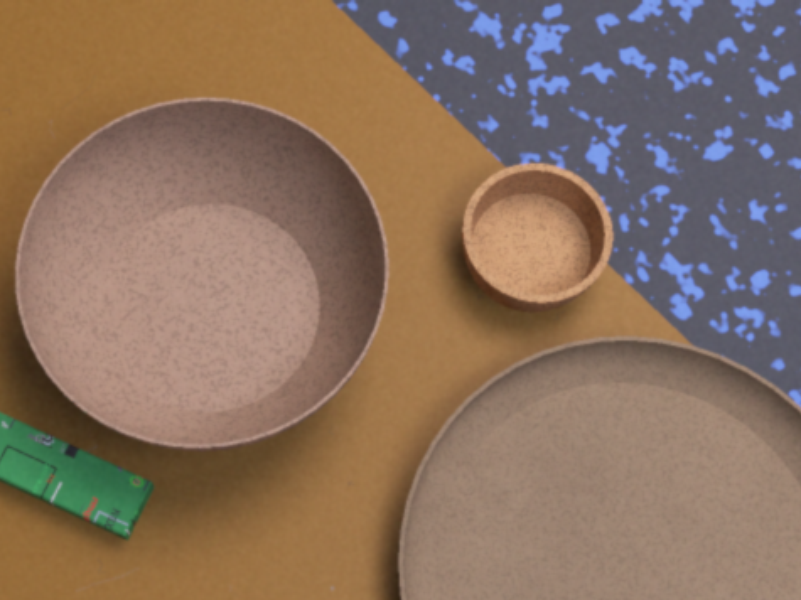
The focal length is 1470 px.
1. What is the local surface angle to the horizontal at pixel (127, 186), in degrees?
54
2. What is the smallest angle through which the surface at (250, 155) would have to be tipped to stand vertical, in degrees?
32
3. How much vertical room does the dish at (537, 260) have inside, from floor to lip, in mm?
20
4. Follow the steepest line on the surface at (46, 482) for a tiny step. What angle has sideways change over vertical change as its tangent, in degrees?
90
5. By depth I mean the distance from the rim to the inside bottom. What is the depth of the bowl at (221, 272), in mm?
49
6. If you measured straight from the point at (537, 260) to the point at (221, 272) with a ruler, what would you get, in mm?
137
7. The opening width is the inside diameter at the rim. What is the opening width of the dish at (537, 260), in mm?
57
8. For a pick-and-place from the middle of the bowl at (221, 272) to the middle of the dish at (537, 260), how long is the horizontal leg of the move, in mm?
142
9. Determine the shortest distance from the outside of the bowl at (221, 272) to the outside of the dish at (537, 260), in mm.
42
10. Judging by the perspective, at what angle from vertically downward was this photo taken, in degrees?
19
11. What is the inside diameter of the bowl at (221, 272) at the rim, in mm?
146
